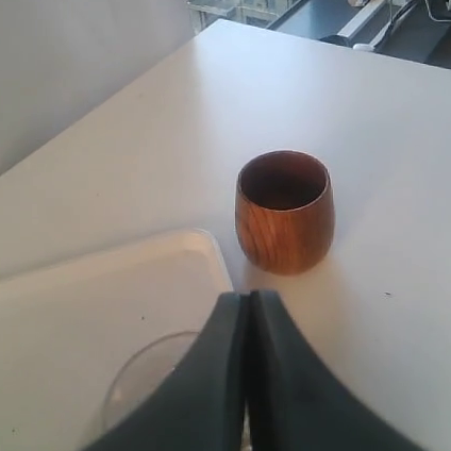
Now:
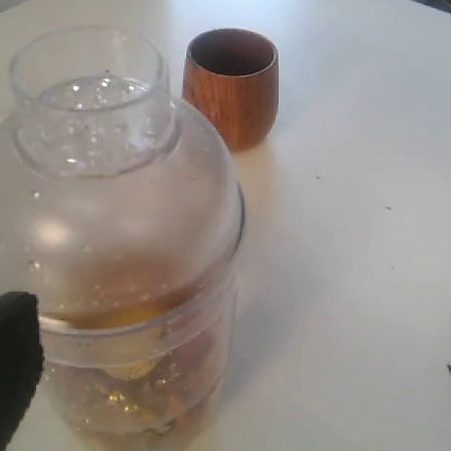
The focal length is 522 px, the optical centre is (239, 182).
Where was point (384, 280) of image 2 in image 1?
out of view
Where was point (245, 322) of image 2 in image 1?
out of view
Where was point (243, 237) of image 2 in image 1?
hidden
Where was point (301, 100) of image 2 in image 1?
[354, 202]
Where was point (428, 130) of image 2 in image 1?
out of view
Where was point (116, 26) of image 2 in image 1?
[157, 142]
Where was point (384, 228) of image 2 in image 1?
out of view
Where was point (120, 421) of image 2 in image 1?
out of view
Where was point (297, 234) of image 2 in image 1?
[378, 369]
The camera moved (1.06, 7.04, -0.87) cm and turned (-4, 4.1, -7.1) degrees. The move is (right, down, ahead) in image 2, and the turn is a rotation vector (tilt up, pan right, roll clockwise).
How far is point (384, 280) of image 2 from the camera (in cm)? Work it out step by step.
Same point in image 1: out of view, so can't triangulate
Depth ≈ 34.4 cm
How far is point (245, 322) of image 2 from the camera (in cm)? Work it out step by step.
Same point in image 1: out of view, so can't triangulate
Depth ≈ 32.0 cm
